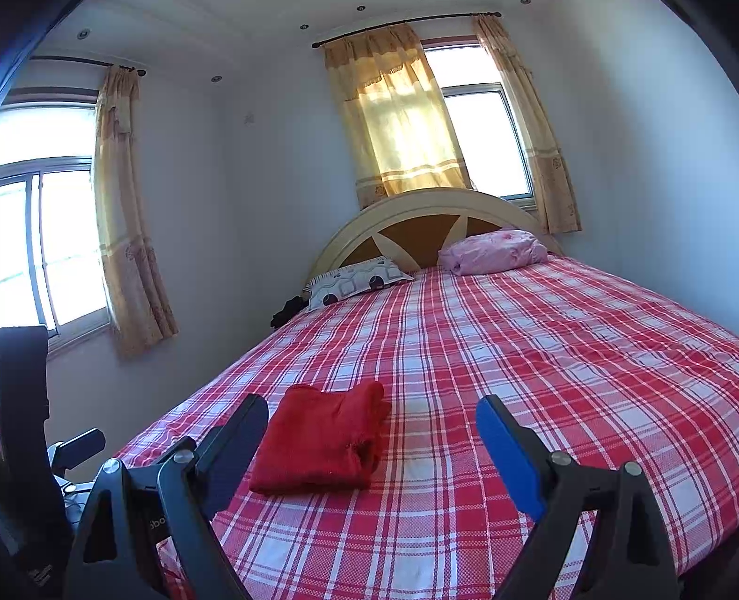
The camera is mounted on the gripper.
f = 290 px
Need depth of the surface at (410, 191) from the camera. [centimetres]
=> Somewhere near 188.1 centimetres.
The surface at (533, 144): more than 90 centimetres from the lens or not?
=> Yep
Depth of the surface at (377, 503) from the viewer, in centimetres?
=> Maybe 29.1 centimetres.
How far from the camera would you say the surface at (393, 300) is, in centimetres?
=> Somewhere near 131.6 centimetres.
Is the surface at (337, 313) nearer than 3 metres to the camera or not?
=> Yep
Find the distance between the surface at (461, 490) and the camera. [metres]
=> That's 0.279 metres.
